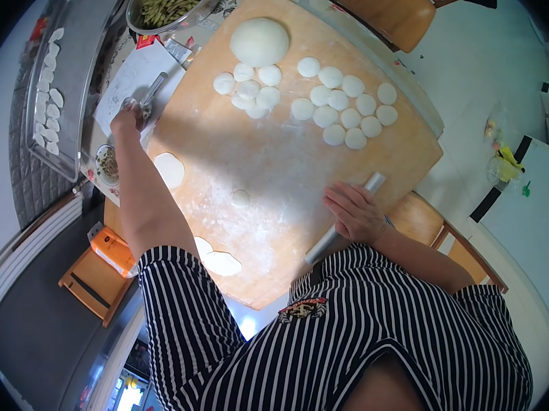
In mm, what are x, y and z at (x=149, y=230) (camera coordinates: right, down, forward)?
(-154, 30, 225)

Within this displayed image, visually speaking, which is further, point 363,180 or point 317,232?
point 317,232

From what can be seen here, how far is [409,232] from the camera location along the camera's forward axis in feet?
2.867

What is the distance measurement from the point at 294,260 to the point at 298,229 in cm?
9.2

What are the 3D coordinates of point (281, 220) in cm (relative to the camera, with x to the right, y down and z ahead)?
(1.5, 3.3, 46.5)

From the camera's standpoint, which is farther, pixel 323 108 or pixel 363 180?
pixel 363 180

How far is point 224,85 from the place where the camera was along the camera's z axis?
0.333 meters

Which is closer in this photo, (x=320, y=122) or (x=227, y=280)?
(x=320, y=122)

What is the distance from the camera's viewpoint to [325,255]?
47.6 centimetres

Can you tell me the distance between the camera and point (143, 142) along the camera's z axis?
0.447 metres

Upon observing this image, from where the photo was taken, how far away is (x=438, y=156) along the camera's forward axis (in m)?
0.355

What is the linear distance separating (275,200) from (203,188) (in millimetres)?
161

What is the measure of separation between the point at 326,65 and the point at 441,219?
0.975m

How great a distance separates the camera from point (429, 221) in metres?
0.822

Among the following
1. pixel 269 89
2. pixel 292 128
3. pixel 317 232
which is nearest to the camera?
pixel 269 89

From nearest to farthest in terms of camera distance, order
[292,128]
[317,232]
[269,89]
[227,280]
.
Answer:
[269,89] < [292,128] < [317,232] < [227,280]

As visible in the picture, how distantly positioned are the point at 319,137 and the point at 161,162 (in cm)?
34.5

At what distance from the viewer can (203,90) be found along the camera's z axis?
34.5cm

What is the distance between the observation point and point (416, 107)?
1.145 ft

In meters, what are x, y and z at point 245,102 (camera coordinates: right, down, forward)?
(-0.053, -0.185, 0.343)

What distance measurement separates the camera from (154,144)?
1.327 ft

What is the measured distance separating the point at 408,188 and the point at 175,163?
522 mm

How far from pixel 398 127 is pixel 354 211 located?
7.64 inches
